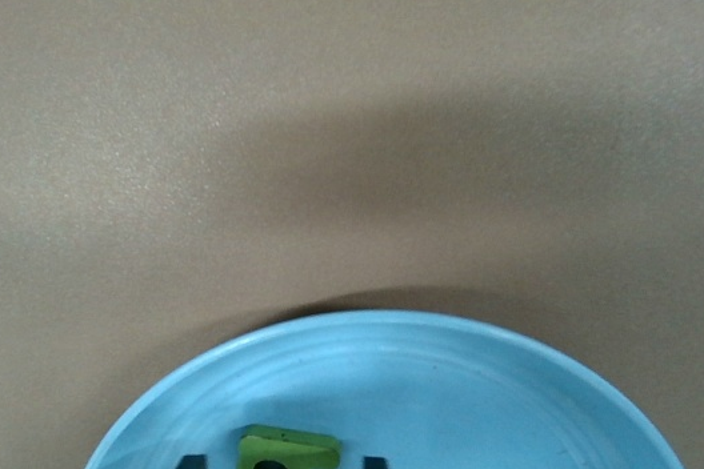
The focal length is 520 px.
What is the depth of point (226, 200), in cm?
15.5
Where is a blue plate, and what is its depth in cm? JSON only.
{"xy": [502, 435], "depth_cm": 16.6}
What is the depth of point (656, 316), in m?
0.16
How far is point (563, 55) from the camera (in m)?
0.14
